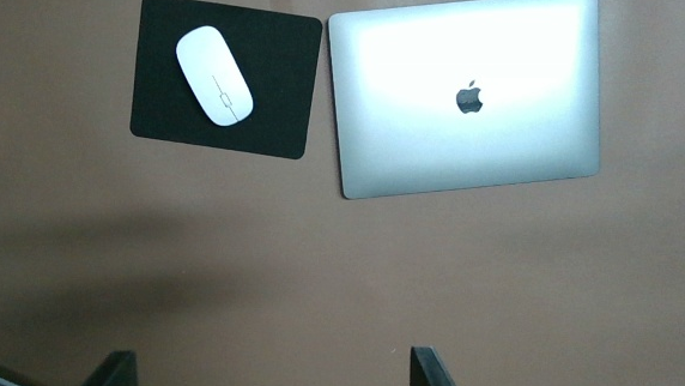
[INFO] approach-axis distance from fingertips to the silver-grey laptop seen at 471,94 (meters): 0.38
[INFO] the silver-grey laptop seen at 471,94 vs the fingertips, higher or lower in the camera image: higher
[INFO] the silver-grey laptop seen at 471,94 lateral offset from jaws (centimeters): right 20
